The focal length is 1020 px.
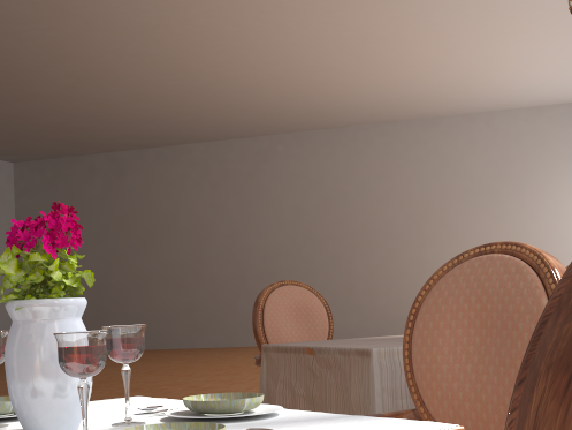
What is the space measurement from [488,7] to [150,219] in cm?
1010

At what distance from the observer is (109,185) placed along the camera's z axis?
20496 mm

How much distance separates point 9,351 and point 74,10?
10008mm

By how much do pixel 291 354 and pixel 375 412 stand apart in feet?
1.89

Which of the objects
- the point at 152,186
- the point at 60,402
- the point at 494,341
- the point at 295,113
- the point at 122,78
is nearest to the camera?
the point at 60,402

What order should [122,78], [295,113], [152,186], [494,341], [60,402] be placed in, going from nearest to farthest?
[60,402]
[494,341]
[122,78]
[295,113]
[152,186]

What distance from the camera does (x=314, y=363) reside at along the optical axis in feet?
11.5

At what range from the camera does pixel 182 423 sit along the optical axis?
45.3 inches

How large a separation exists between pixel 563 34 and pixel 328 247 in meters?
7.11

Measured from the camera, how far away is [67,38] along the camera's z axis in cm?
1184

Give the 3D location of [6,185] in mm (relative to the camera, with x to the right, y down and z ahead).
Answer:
(-5788, -624, 20859)

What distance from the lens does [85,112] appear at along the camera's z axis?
16262 millimetres

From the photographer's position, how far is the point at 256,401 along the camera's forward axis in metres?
1.42

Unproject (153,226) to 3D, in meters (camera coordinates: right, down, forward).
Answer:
(-2.63, 0.23, 20.16)

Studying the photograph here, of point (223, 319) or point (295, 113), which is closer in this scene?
point (295, 113)

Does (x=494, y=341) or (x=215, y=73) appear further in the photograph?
(x=215, y=73)

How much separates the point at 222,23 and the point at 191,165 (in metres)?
8.51

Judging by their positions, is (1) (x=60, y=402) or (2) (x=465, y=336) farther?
(2) (x=465, y=336)

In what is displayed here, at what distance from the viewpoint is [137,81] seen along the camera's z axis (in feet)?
46.9

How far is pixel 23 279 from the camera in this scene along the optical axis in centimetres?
123

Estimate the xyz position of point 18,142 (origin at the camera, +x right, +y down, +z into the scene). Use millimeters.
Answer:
(-4942, -1345, 18702)

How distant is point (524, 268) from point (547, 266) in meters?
0.04

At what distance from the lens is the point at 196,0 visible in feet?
35.1
